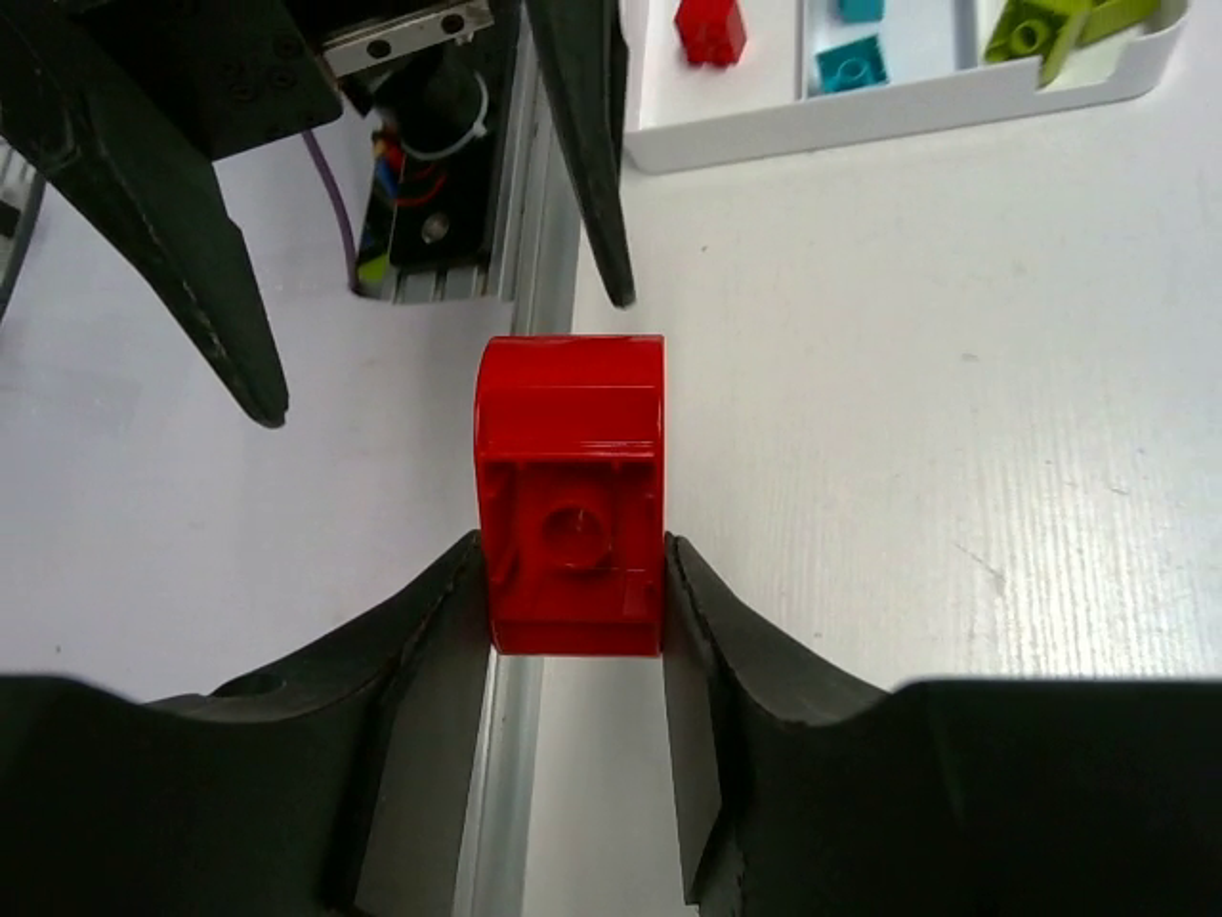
Tell me if the red rounded plastic lego brick located at <566, 405> would slide into a 8 cm opening without touching the sides. yes
Which lies at the greater depth: the shallow white divided plastic tray located at <684, 100> or the yellow-green brick located at <1033, 27>? the shallow white divided plastic tray
What is the direct line distance between the red rounded plastic lego brick located at <566, 405> and the shallow white divided plastic tray located at <684, 100>? A rough figure will do. 37 cm
What's the biggest dimension of the red rounded plastic lego brick located at <566, 405>? A rough figure will do. 6 cm
